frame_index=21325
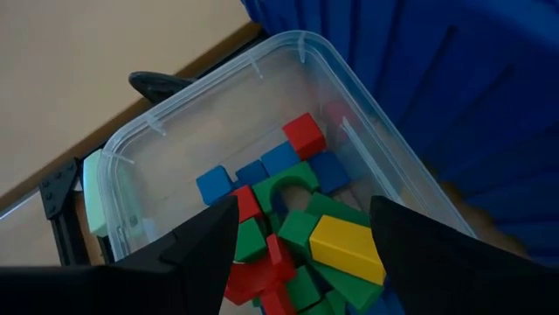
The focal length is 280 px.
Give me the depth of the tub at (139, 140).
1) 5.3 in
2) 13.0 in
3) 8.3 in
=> 3
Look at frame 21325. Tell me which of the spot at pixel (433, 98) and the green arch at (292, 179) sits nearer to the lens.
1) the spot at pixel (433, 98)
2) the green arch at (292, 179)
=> 1
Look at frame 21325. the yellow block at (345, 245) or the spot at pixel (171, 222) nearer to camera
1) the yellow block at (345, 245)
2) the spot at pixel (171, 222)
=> 1
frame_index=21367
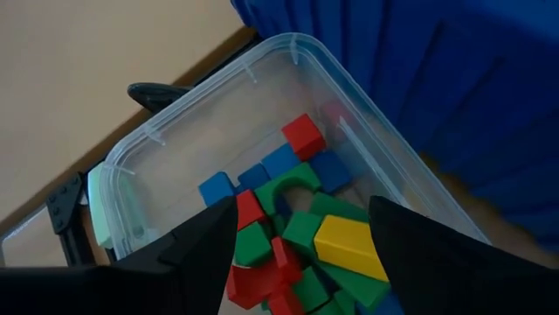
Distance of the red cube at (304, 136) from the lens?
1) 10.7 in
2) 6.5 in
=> 1
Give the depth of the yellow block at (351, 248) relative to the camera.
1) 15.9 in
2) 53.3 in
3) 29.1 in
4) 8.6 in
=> 4
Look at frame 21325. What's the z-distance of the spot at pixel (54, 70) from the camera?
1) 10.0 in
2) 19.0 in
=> 2
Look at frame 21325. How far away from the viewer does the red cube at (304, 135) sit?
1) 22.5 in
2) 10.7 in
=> 2
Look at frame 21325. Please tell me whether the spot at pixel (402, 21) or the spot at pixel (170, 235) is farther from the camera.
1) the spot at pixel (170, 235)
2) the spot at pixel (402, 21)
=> 2
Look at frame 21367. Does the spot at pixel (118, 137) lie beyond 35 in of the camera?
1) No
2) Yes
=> 1
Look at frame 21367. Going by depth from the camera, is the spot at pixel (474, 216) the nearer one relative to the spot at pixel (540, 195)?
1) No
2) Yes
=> 1
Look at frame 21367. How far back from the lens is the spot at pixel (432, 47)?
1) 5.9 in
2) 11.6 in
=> 1
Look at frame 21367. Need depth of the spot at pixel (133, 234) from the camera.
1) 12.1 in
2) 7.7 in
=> 2
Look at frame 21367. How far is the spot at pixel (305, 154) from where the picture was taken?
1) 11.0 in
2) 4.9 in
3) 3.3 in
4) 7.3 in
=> 1
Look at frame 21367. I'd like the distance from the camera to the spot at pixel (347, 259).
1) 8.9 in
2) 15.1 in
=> 1
